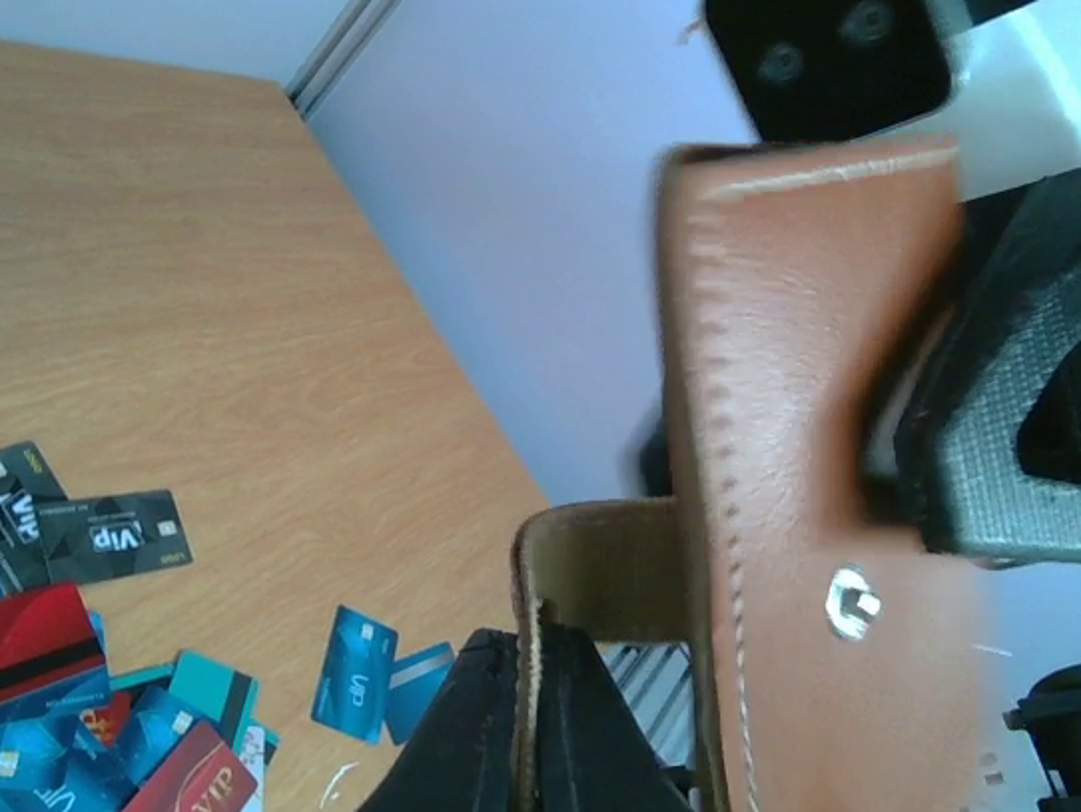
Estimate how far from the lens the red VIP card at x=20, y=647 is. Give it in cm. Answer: ~40.5 cm
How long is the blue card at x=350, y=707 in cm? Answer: ~7.9 cm
